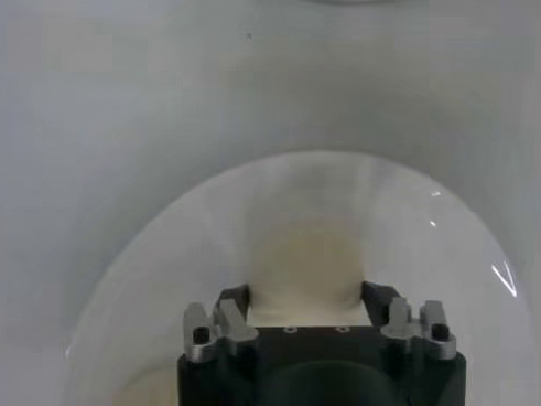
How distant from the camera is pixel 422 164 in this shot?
0.857 ft

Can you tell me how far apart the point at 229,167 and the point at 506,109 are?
21.7 centimetres

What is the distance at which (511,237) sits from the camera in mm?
271

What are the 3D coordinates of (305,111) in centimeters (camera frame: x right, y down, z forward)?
(2.4, -6.2, 24.9)

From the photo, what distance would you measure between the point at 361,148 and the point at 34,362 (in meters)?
0.25

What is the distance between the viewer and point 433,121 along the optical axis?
263 millimetres

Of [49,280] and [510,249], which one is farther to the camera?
[510,249]

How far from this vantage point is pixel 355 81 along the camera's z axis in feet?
0.83

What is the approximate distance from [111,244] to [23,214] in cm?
5.2

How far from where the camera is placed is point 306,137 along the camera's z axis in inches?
9.81

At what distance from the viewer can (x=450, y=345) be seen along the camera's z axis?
14.3cm

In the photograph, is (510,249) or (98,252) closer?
(98,252)

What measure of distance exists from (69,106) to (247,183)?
0.385ft

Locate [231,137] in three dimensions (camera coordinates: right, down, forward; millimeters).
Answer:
(-25, -43, 242)

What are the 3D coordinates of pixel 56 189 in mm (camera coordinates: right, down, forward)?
(-129, -8, 228)

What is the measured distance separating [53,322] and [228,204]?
127 mm

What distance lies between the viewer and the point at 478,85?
0.27 meters

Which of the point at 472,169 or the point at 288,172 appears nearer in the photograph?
the point at 288,172

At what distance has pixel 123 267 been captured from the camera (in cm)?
22.7

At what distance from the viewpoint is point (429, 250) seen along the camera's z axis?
0.814 ft

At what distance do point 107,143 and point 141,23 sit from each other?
0.258 ft
